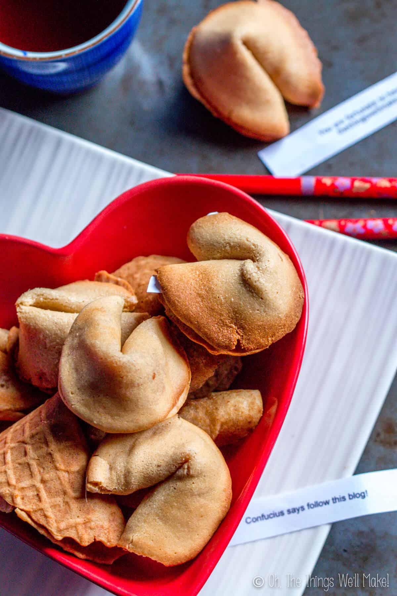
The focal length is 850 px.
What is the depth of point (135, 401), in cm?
37.1
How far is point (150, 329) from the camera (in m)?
0.387
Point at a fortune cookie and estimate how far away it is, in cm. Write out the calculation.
Location: (175, 493)
Endpoints: (132, 434), (202, 548)
Size in pixels = √((202 − 132)² + (548 − 434)²) = 134 px
Physical size ≈ 6.0 cm
Depth = focal length × physical size ÷ size in pixels = 850 × 6.0 ÷ 134 = 38.1 cm
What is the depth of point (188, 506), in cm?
38.2
